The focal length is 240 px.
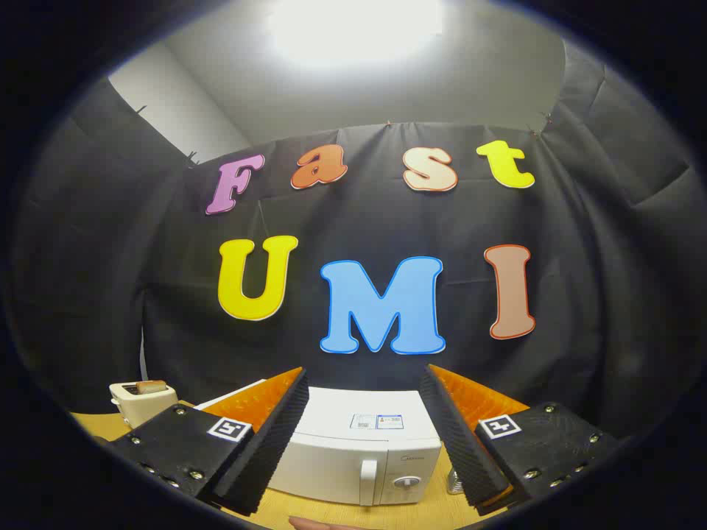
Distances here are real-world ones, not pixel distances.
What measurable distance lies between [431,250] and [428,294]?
135 millimetres

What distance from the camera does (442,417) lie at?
90 mm

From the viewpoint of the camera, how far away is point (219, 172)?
947 mm

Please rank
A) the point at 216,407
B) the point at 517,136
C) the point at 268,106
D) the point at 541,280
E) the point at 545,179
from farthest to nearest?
1. the point at 268,106
2. the point at 517,136
3. the point at 545,179
4. the point at 541,280
5. the point at 216,407

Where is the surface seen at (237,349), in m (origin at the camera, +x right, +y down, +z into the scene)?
(-0.371, 0.300, 0.656)

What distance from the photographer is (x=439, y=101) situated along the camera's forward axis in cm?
148.2

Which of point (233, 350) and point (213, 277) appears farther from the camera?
point (213, 277)

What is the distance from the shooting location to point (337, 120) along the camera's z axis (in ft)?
5.89

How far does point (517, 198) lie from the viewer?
60.7 centimetres

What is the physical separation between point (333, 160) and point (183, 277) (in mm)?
770

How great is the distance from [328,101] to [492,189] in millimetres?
1742

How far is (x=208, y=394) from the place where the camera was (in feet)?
2.07

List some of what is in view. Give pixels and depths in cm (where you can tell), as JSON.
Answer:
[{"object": "cream toaster", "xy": [141, 401]}, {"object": "white microwave", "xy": [359, 449], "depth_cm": 23.2}, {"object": "round knob", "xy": [406, 483]}, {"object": "vertical handle", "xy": [368, 482]}, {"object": "wooden table", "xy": [337, 511]}]

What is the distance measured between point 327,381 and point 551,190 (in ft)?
3.30

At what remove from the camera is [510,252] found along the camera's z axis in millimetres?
561

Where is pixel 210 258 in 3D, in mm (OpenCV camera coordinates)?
(-527, -35, 780)

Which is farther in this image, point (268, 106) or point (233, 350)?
point (268, 106)

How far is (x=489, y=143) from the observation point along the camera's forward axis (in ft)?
2.31
